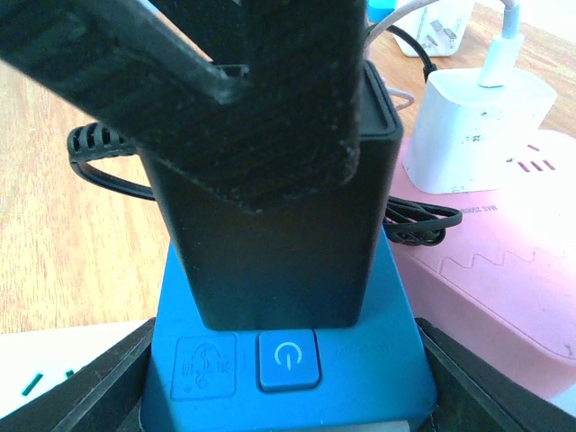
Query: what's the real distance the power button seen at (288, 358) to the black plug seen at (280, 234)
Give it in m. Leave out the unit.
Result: 0.030
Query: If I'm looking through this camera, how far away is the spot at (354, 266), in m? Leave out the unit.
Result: 0.063
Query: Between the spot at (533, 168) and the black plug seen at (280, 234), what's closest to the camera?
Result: black plug seen at (280, 234)
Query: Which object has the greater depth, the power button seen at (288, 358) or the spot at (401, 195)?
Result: spot at (401, 195)
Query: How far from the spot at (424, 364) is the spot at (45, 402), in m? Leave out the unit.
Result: 0.069
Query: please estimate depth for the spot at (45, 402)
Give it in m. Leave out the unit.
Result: 0.056
